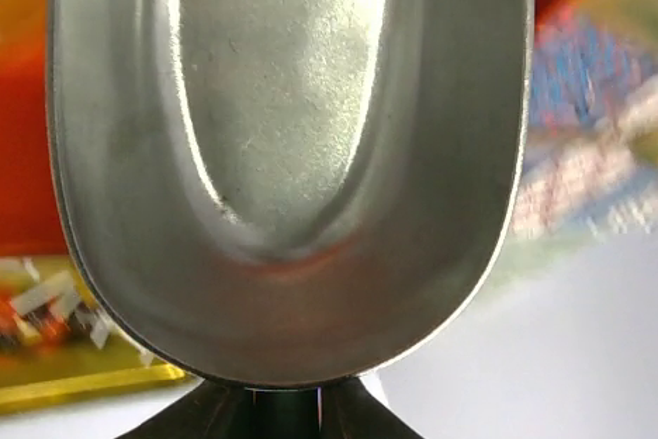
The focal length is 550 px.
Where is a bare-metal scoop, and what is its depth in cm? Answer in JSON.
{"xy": [287, 131], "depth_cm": 12.1}
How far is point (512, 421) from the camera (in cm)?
58.8
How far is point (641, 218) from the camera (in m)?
0.437
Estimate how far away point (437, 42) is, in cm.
11.1
